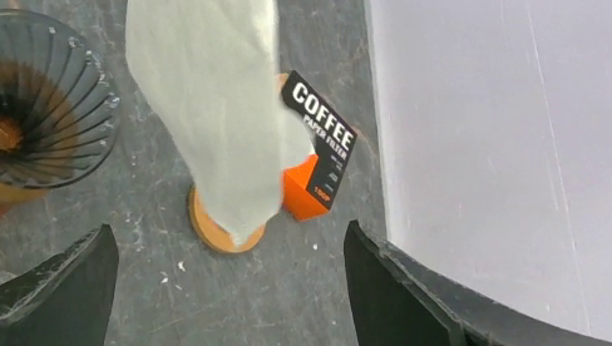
Query: Compute the depth of the spot at (40, 38) in camera coordinates.
A: 63.8 cm
B: 129.1 cm
C: 31.5 cm
Result: C
Query: How far off is the spot at (432, 127) from whoever took this picture?
A: 39.7 cm
B: 83.0 cm
C: 57.4 cm
Result: B
Query: Estimate the camera's range to the spot at (269, 68).
A: 3.1 cm
B: 6.7 cm
C: 14.8 cm
Result: C
Query: How far off is the spot at (144, 50) from whoever took this picture?
A: 37.1 cm
B: 66.9 cm
C: 20.5 cm
Result: C
